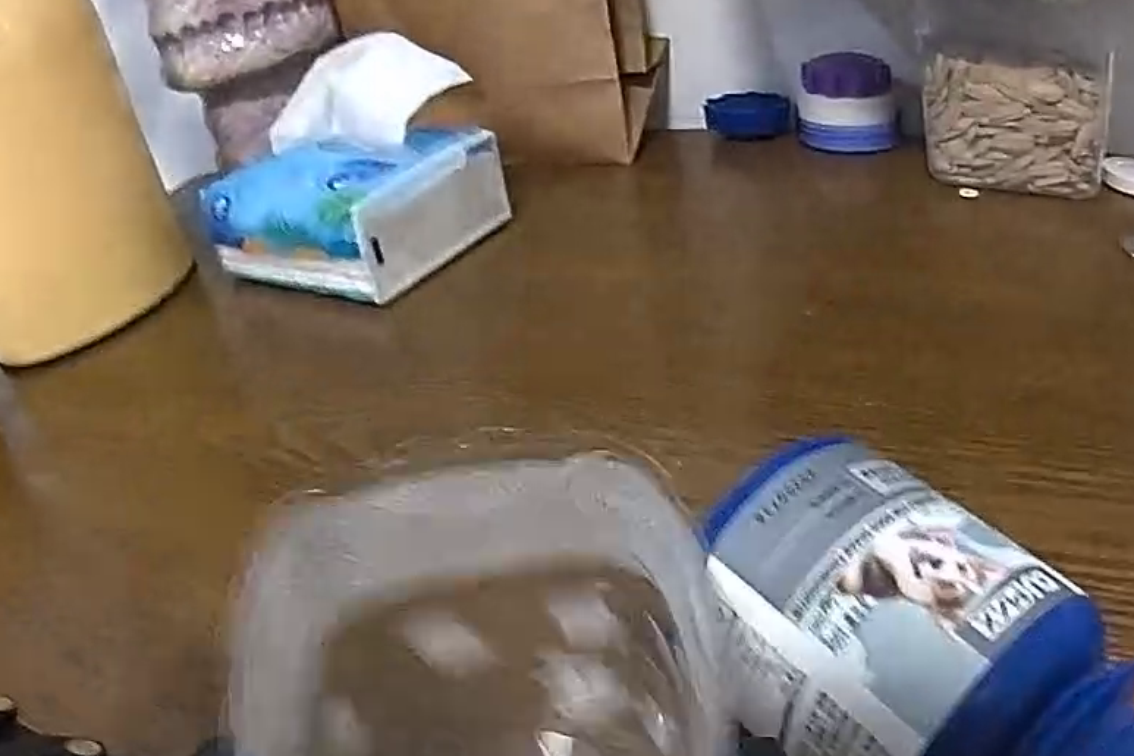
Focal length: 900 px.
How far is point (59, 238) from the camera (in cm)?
42.9
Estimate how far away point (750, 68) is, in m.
0.495
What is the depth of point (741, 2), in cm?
46.7
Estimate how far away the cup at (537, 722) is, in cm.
11.2
